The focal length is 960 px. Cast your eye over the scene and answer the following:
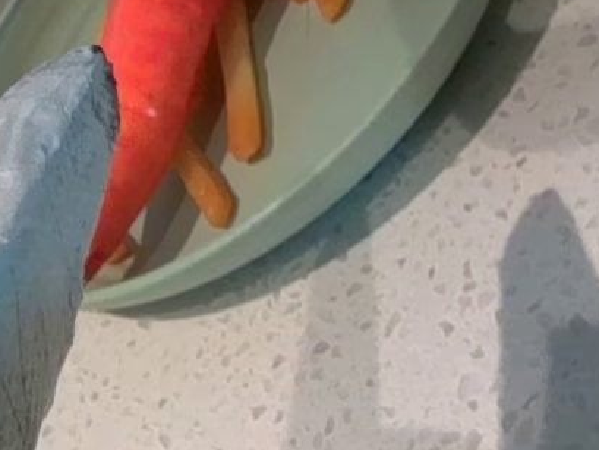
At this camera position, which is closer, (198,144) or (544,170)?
(544,170)

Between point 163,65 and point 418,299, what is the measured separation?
96mm

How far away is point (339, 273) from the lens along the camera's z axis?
221 millimetres

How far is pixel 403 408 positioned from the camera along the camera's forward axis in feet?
0.635

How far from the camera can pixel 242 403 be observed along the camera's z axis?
22.2cm

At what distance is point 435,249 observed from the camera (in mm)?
207

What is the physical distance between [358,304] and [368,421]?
0.027 metres

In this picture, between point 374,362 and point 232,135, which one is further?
point 232,135

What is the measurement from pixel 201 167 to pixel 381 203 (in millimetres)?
56

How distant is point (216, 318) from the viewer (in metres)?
0.241

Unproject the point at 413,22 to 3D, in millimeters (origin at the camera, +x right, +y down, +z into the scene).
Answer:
(30, -53, 242)

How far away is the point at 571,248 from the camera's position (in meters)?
0.185

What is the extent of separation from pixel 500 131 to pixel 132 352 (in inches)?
4.37

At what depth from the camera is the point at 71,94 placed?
0.115 meters

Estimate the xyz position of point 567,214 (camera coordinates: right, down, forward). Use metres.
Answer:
(0.055, -0.002, 0.190)

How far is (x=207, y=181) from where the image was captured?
0.253 metres
